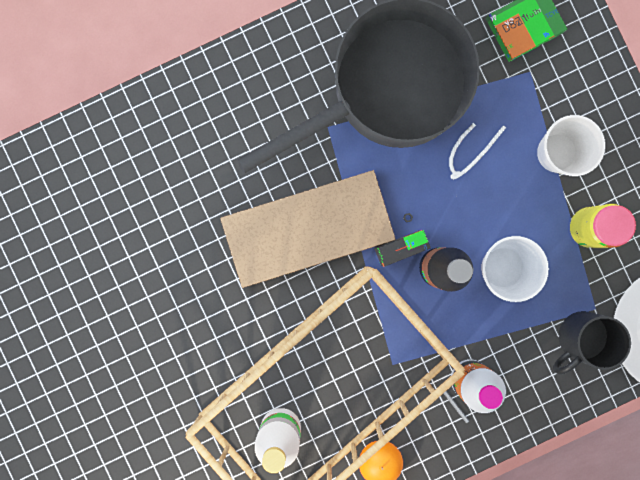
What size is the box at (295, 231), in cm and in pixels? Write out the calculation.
Real size ≈ 23.5 cm
Endpoints: (231, 252), (384, 204)
Size in the image = √((384 - 231)² + (252 - 204)²) = 160 px
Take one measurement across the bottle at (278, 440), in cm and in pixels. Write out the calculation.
Real size ≈ 5.6 cm
Endpoints: (258, 434), (298, 447)
Size in the image = √((298 - 258)² + (447 - 434)²) = 42 px
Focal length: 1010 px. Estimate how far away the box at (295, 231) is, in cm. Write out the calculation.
Distance from the camera = focal length · real size / size in the image = 1010 · 23.5 / 160 = 148.3 cm
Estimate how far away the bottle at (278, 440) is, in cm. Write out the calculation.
Distance from the camera = focal length · real size / size in the image = 1010 · 5.6 / 42 = 134.7 cm
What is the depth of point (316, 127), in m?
1.388
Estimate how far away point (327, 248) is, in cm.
147.5
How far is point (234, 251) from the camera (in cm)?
147.5
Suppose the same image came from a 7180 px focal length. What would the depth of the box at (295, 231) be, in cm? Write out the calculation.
Distance from the camera = focal length · real size / size in the image = 7180 · 23.5 / 160 = 1054.6 cm
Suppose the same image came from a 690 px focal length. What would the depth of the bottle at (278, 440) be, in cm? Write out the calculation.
Distance from the camera = focal length · real size / size in the image = 690 · 5.6 / 42 = 92.0 cm
